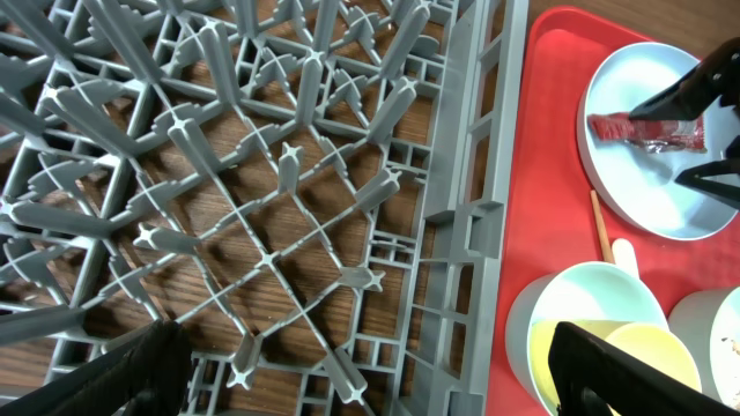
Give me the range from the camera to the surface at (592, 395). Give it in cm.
Approx. 7.9 cm.

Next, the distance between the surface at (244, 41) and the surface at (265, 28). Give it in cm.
Approx. 1.9 cm.

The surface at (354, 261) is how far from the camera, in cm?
Approx. 26.8 cm.

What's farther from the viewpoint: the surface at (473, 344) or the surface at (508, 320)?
The surface at (508, 320).

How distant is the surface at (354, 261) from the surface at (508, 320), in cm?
Approx. 12.7 cm.

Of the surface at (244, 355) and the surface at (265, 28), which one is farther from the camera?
The surface at (265, 28).

